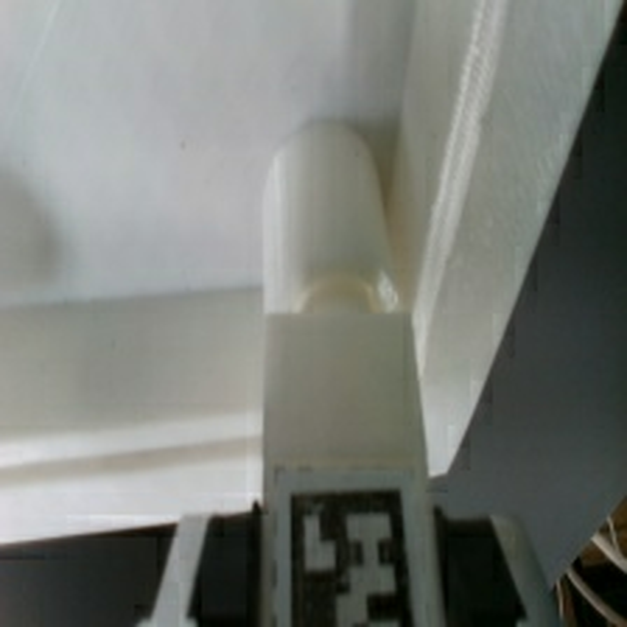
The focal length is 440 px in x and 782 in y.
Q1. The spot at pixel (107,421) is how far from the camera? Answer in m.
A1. 0.117 meters.

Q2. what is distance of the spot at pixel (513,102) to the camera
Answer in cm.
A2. 8.3 centimeters.

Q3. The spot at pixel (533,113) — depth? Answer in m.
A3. 0.085 meters.

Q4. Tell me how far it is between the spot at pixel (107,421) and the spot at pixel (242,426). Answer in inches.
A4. 1.4 inches.

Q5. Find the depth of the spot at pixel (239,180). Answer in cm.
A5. 11.7 centimeters.

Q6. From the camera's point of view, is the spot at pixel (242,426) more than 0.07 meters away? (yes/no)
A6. Yes.

